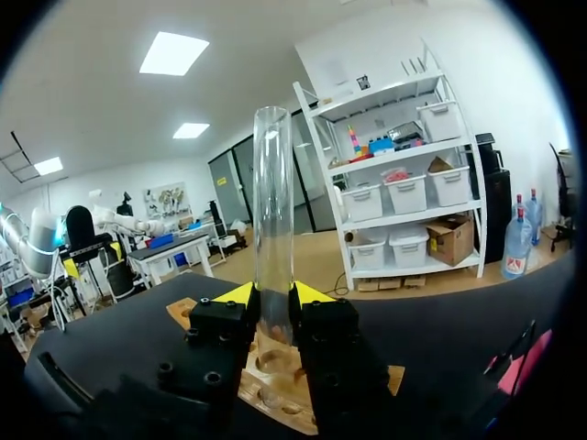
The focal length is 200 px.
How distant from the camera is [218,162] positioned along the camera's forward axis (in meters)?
4.73

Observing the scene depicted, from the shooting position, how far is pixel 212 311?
0.07 metres

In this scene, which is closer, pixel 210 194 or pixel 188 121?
pixel 188 121

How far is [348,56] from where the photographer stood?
4.409 feet

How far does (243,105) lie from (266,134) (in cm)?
379.6

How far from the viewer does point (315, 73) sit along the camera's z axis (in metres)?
1.58

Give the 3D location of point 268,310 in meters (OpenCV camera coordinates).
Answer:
(-0.007, 0.052, 0.094)

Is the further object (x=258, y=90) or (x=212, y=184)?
(x=212, y=184)

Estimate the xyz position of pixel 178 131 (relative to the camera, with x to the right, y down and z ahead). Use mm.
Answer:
(-2009, -1611, 3176)

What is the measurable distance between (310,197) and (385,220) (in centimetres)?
234.6

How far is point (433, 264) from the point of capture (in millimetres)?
1037

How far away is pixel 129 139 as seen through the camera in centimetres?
264.9

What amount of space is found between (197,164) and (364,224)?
15.591 ft

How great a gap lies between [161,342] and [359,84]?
62.71 inches

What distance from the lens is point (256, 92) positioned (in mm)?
2847

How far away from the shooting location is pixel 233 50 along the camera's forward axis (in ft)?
5.41

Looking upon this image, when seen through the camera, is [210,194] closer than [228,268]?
No
